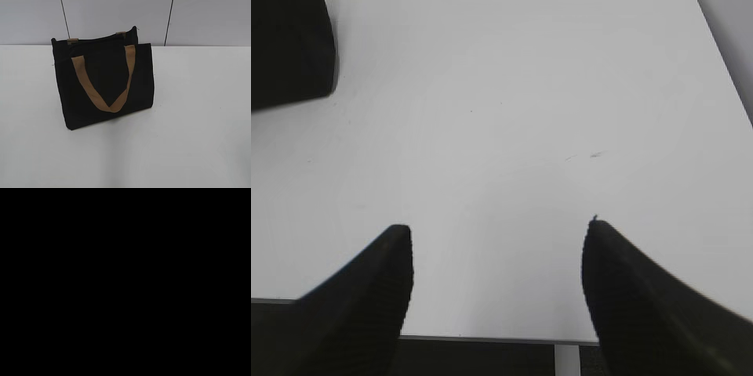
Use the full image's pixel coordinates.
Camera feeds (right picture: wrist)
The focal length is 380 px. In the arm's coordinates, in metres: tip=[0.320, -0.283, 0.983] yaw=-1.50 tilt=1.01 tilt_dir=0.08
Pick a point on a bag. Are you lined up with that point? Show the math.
Bag: pixel (286, 51)
Spot straight below the gripper: (497, 357)
Error right in the image ≈ -0.207 m
Error up in the image ≈ 0.272 m
Image right, in the arm's axes = (cos(yaw), sin(yaw)) = (cos(-1.50), sin(-1.50)) = (0.071, -0.997)
Image up, in the arm's axes = (-sin(yaw), cos(yaw)) = (0.997, 0.071)
Move = error right * image right + error up * image up = -0.207 * (0.071, -0.997) + 0.272 * (0.997, 0.071) = (0.256, 0.226) m
Goal = tip + move = (0.320, -0.283) + (0.256, 0.226) = (0.576, -0.057) m
Length of the move = sqrt(0.256^2 + 0.226^2) = 0.341 m
Lined up (within 0.02 m)? 0.341 >= 0.02, so no
